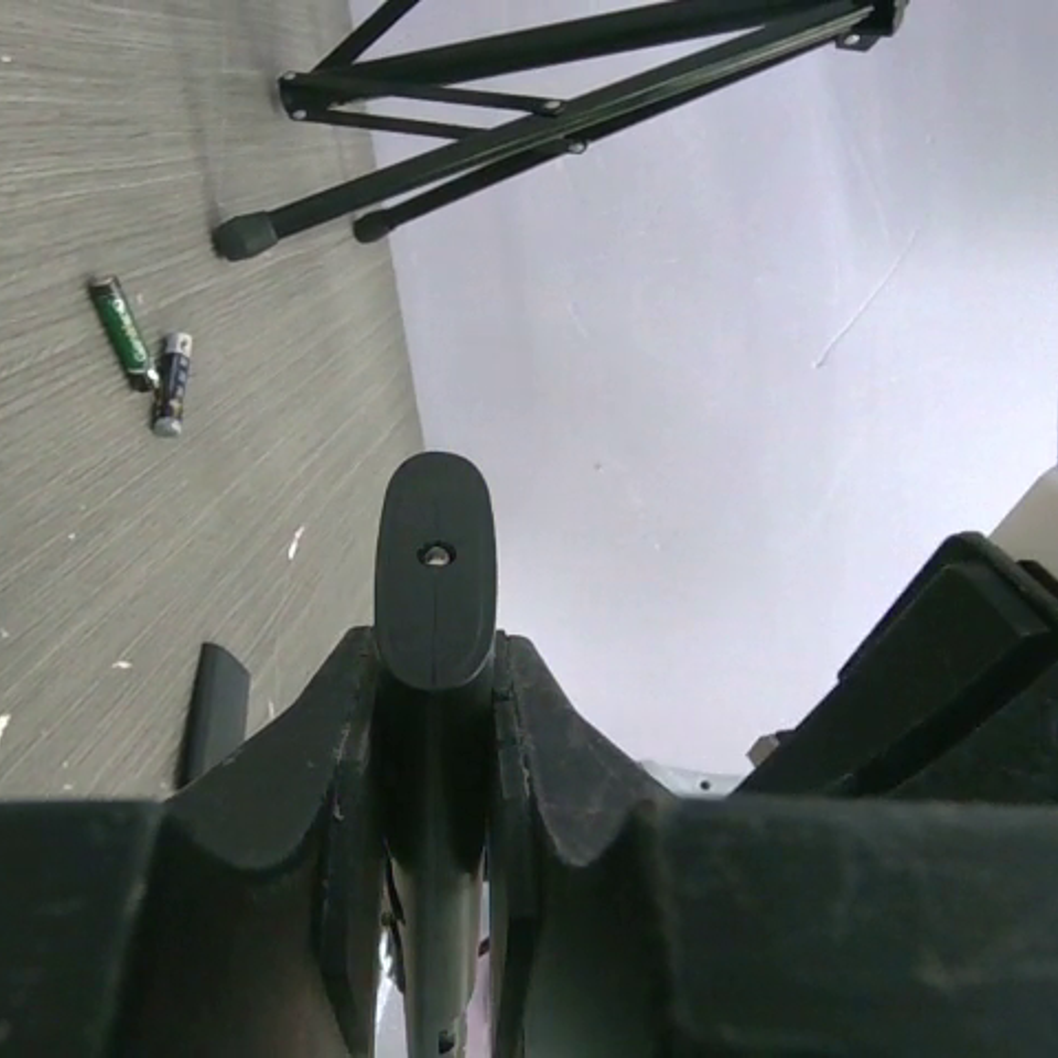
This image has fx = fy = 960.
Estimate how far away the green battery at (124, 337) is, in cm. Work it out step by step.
Actual size ≈ 4.3 cm
Edge pixels: (101, 278), (146, 391)
Size in the image = √((146 − 101)² + (391 − 278)²) = 122 px
Distance = focal length × actual size ÷ size in the image = 960 × 4.3 ÷ 122 = 33.8 cm
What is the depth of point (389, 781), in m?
0.116
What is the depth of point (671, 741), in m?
0.874
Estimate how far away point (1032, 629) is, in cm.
18.9
